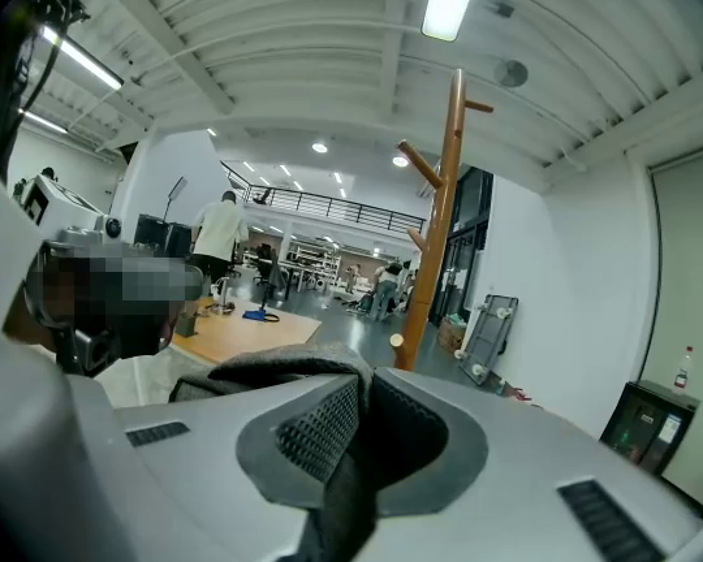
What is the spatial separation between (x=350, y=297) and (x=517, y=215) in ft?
13.81

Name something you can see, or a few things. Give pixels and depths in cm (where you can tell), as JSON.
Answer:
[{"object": "grey strap", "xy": [335, 496]}, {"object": "rack", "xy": [438, 215], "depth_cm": 27.8}]

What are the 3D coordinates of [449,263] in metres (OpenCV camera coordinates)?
(2.488, -0.447, 4.615)

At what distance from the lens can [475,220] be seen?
3.52 meters

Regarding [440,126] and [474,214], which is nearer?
[440,126]

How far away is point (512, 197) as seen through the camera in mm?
2107

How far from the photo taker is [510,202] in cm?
213.7

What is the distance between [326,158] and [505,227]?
4752 millimetres

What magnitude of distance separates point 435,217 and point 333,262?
5239 millimetres

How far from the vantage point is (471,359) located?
87.09 inches

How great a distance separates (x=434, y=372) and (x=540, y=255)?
1829 millimetres

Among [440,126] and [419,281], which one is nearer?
[419,281]

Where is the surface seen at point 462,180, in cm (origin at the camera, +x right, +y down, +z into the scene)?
(307.5, -285.1, 463.4)

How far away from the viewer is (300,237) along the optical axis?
5.80m

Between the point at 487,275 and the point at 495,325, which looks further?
the point at 487,275

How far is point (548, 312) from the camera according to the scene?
1.32 meters

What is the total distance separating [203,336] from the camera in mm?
895

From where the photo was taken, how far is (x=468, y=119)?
50.62 inches
